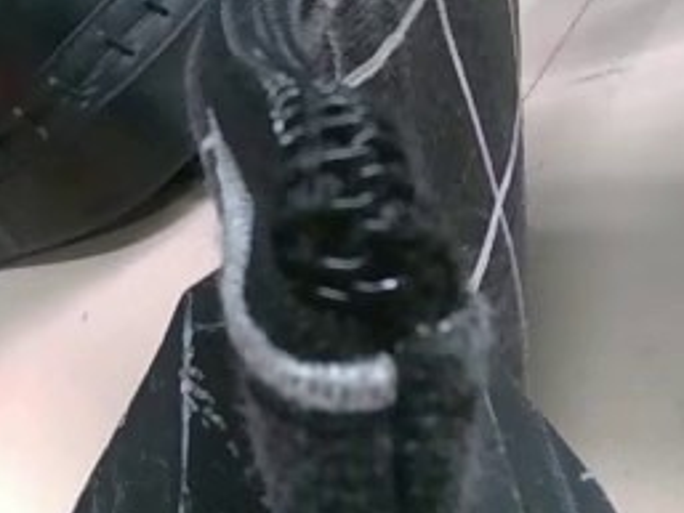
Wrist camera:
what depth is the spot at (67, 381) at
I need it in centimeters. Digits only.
35.4
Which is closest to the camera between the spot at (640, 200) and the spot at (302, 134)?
spot at (302, 134)
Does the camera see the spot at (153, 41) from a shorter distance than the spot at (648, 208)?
No.
